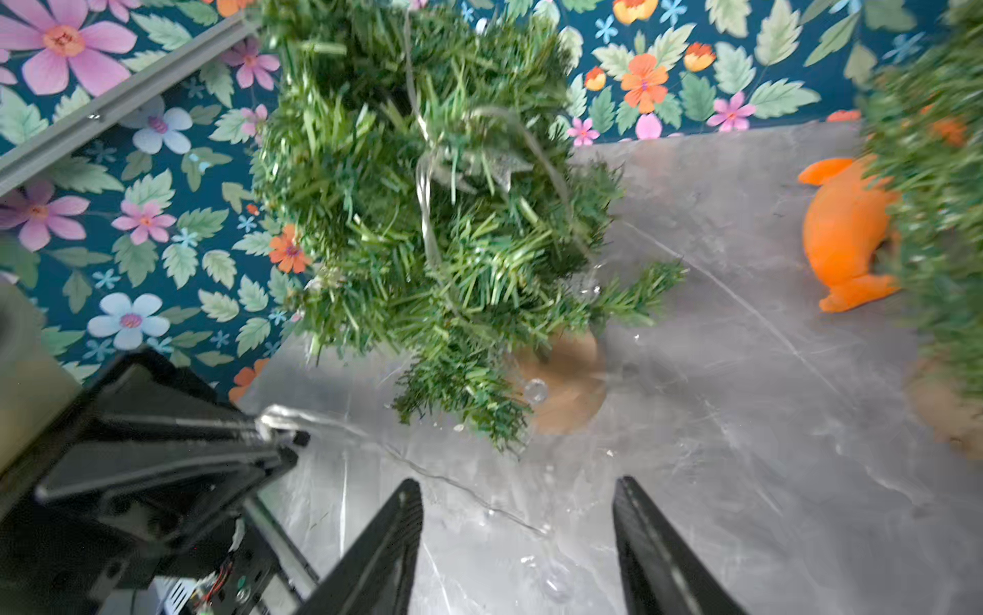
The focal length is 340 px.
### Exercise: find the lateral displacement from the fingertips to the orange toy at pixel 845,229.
29.8 cm to the right

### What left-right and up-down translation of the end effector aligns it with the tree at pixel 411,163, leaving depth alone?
4.5 cm to the left, 7.0 cm up

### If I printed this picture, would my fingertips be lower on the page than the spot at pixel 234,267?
yes

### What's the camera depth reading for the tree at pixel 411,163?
15.6 cm

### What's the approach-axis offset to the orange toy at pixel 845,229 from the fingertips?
24.0 cm

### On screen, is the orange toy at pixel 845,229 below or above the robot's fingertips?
above

